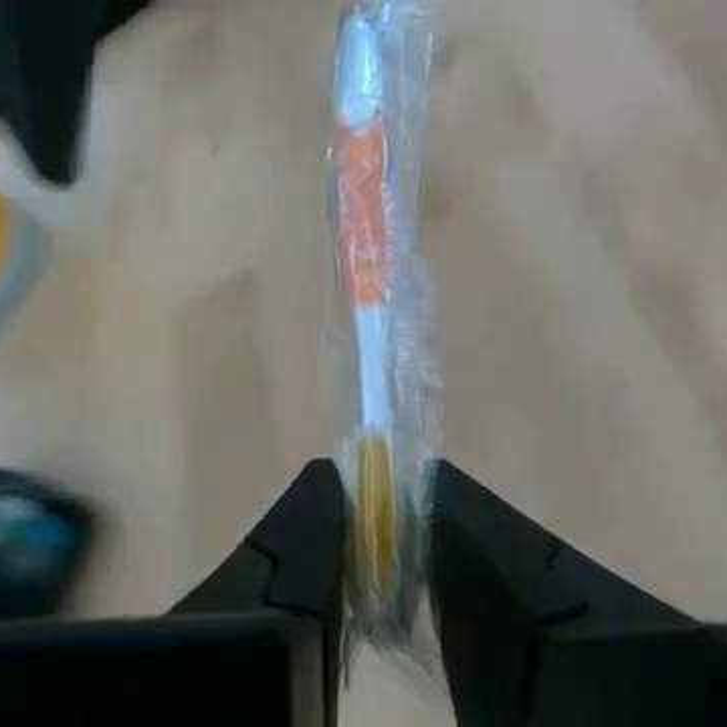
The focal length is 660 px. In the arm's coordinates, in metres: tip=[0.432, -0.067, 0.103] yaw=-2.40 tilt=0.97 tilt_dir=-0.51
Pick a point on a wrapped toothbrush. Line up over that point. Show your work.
Wrapped toothbrush: pixel (372, 485)
Spot straight below the gripper: (514, 607)
Error right in the image ≈ 0.002 m
Error up in the image ≈ -0.005 m, ignoring height (the point only appears above the landing spot because of the viewpoint)
Image right, in the arm's axes = (cos(yaw), sin(yaw)) = (cos(-2.40), sin(-2.40)) = (-0.737, -0.675)
Image up, in the arm's axes = (-sin(yaw), cos(yaw)) = (0.675, -0.737)
Move = error right × image right + error up × image up = 0.002 × (-0.737, -0.675) + (-0.005) × (0.675, -0.737) = (-0.005, 0.002) m
Goal = tip + move = (0.432, -0.067) + (-0.005, 0.002) = (0.427, -0.065) m
Length of the move = √((-0.005)² + 0.002²) = 0.005 m
Already lined up (within 0.02 m)? 0.005 < 0.02, so yes
